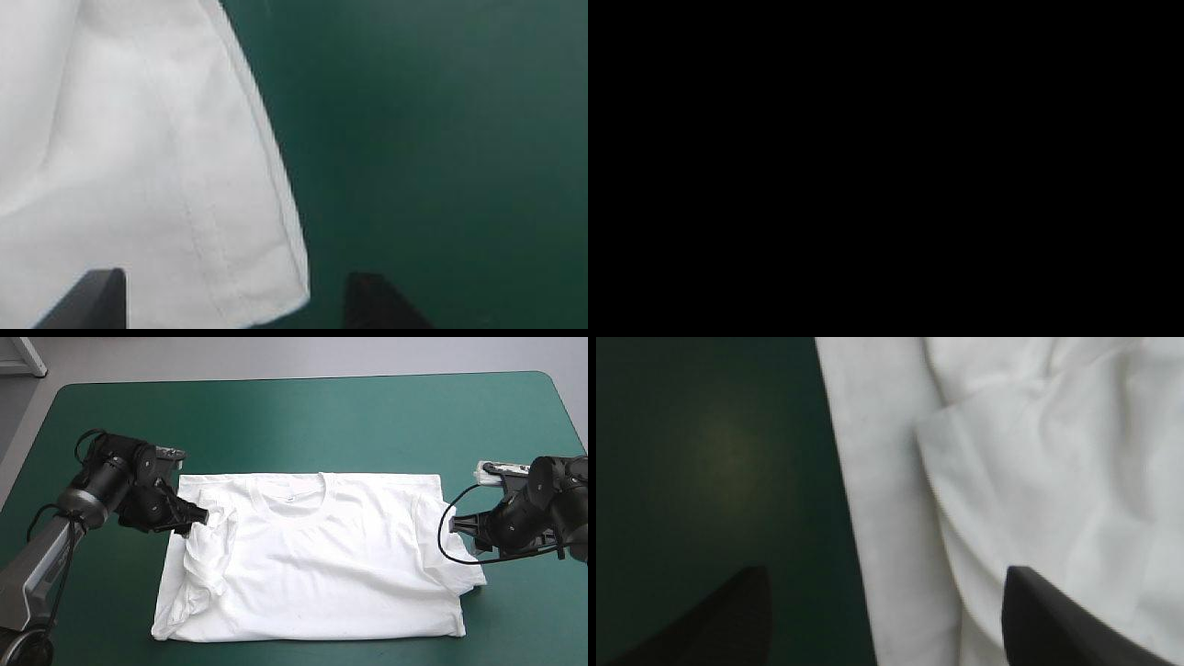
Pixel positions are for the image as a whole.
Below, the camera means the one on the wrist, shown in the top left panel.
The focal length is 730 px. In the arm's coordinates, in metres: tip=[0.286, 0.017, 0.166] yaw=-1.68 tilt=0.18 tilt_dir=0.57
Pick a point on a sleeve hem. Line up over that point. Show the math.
Sleeve hem: pixel (242, 195)
Going straight down, the gripper lands at: (259, 208)
Offset right in the image ≈ -0.004 m
Offset up in the image ≈ 0.003 m
Image right, in the arm's axes = (cos(yaw), sin(yaw)) = (cos(-1.68), sin(-1.68)) = (-0.109, -0.994)
Image up, in the arm's axes = (-sin(yaw), cos(yaw)) = (0.994, -0.109)
Move = offset right × image right + offset up × image up = -0.004 × (-0.109, -0.994) + 0.003 × (0.994, -0.109) = (0.003, 0.004) m
Goal = tip + move = (0.286, 0.017) + (0.003, 0.004) = (0.289, 0.021) m
Length of the move = √(0.003² + 0.004²) = 0.005 m
Lined up already (within 0.02 m)? 0.005 < 0.02, so yes
